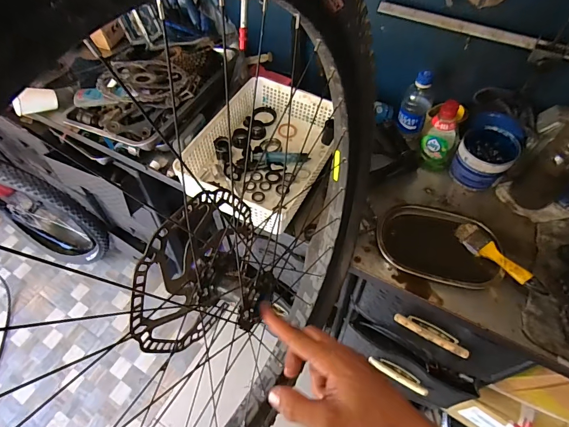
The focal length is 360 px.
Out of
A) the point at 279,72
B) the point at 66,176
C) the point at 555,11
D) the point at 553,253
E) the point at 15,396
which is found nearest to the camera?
the point at 555,11

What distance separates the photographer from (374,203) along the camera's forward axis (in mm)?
768

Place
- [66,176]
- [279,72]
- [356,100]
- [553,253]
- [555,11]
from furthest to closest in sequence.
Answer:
[66,176], [279,72], [553,253], [555,11], [356,100]

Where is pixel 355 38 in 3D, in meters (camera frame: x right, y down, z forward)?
(0.080, -0.199, 0.412)

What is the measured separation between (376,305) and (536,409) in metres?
0.47

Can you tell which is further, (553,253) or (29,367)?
(29,367)

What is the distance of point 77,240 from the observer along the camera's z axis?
168.8 centimetres

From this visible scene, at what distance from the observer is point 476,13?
2.082 feet

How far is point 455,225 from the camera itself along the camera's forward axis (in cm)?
69.8

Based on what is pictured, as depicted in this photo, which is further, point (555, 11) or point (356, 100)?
point (555, 11)

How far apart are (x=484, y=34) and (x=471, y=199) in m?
0.30

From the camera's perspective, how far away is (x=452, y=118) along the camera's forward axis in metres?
0.69

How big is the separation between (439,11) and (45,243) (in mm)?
1719

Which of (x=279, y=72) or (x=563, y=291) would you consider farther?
(x=279, y=72)

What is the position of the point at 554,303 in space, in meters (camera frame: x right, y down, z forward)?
(0.448, 0.149, 0.616)

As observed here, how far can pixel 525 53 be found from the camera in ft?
2.08

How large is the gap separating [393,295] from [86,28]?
688 millimetres

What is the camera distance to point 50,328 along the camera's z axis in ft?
4.75

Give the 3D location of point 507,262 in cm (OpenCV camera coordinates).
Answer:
(37.9, 8.4, 62.7)

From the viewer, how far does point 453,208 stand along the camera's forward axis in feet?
2.46

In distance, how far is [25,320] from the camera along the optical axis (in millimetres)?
1435

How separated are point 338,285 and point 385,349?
1.063 feet

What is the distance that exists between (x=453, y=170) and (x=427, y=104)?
14.9 centimetres
